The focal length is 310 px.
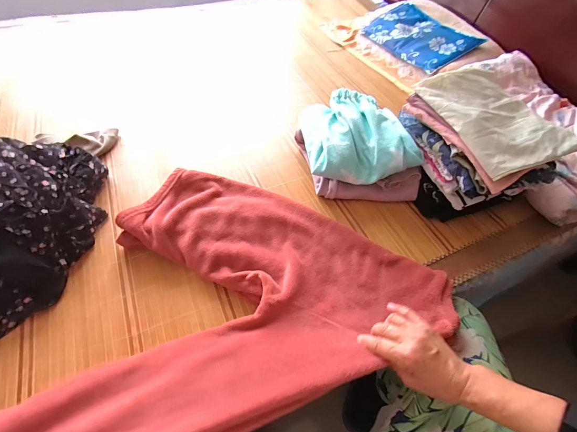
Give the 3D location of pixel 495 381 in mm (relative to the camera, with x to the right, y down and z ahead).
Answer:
(249, 199, 357)

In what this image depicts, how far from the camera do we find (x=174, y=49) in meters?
1.222

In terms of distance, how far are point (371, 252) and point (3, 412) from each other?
22.20 inches

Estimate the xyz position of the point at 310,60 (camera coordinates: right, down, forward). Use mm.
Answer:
(79, -566, 1122)

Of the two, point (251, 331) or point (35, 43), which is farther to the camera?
point (35, 43)

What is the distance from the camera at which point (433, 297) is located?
0.523m

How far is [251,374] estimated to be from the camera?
0.394 metres

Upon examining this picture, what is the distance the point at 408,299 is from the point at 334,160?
309 millimetres

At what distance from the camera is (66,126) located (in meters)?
0.828

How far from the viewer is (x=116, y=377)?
0.380m

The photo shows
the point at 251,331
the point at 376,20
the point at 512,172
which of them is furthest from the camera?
the point at 376,20

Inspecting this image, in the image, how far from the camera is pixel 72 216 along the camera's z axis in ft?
1.908

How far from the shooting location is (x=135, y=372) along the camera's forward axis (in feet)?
1.273

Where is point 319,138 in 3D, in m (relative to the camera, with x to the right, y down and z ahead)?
(0.068, -0.171, 0.680)

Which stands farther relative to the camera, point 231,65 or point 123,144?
point 231,65

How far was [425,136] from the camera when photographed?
2.057ft

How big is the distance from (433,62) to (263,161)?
62.7 centimetres

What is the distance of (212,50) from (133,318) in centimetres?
109.2

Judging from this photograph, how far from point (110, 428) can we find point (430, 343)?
39.5 centimetres

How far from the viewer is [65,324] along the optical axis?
0.509 metres

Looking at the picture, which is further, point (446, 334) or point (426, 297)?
point (426, 297)

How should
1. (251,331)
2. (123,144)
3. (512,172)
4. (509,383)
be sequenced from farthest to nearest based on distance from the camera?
(123,144), (512,172), (251,331), (509,383)

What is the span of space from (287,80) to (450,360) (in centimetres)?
94.0
